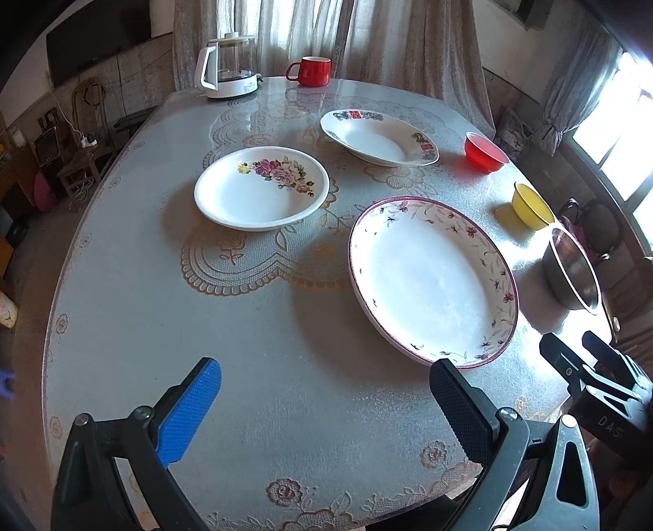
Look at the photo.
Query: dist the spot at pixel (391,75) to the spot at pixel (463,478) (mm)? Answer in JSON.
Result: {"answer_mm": 2004}
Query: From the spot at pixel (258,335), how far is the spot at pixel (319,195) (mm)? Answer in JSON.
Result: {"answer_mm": 153}
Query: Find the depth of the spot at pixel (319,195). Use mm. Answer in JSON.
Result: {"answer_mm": 252}
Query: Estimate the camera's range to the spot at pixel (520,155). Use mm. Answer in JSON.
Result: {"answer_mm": 1733}
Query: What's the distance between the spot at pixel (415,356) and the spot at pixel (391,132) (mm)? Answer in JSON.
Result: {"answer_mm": 401}
